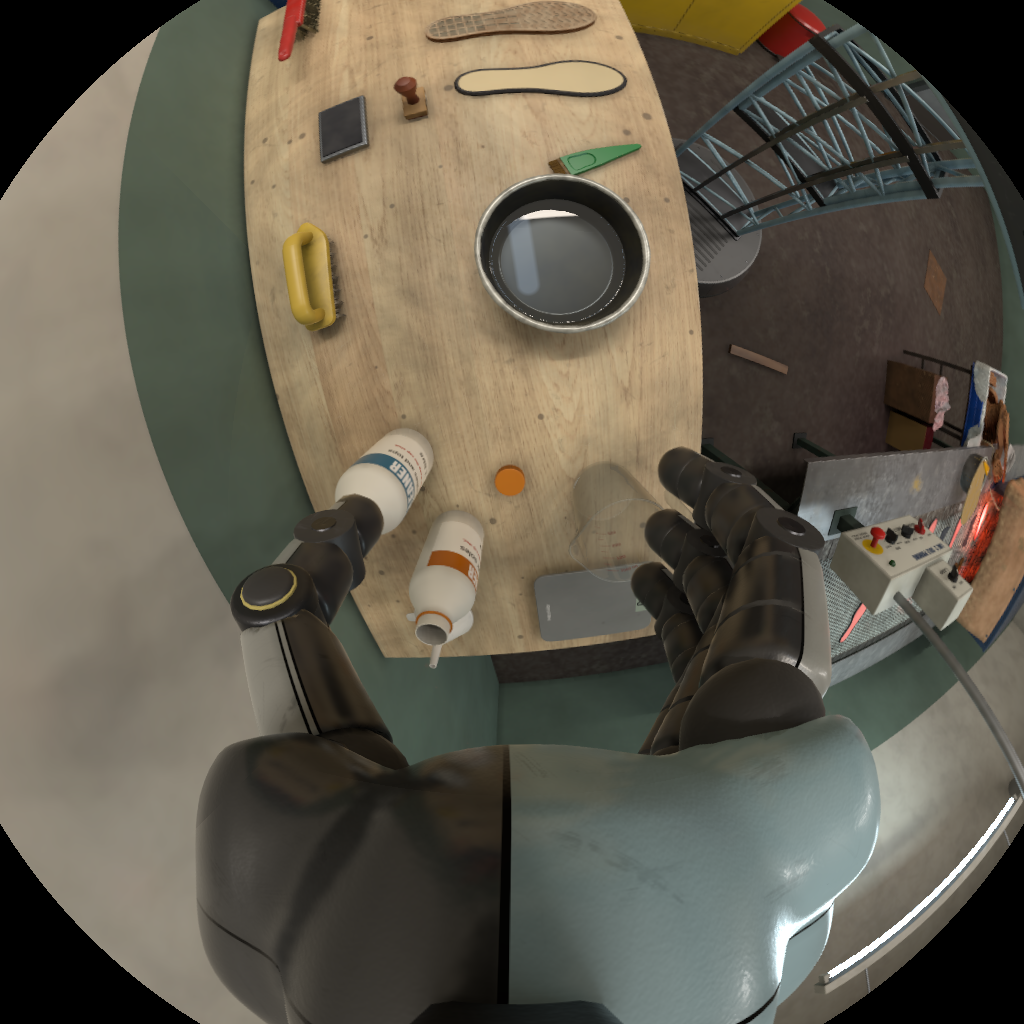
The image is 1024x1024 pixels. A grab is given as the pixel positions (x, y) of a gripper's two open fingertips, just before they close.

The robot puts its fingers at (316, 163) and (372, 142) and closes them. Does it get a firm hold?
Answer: No

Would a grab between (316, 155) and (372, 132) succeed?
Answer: Yes

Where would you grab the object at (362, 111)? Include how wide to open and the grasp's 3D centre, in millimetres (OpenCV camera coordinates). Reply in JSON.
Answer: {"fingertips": [[317, 130], [371, 114]], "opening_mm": 89, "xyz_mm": [-243, -564, 256]}

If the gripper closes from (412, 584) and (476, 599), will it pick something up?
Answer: No

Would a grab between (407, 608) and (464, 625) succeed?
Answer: Yes

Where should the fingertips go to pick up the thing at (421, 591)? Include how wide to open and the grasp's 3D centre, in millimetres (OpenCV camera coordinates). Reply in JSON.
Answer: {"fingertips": [[408, 603], [466, 618]], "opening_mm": 70, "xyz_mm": [-87, 116, 405]}

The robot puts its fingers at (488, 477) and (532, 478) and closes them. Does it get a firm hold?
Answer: Yes

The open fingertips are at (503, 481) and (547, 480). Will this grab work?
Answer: No

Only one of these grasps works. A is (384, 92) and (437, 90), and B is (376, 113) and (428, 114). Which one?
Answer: A

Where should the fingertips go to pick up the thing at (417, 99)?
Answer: [[391, 97], [428, 88]]

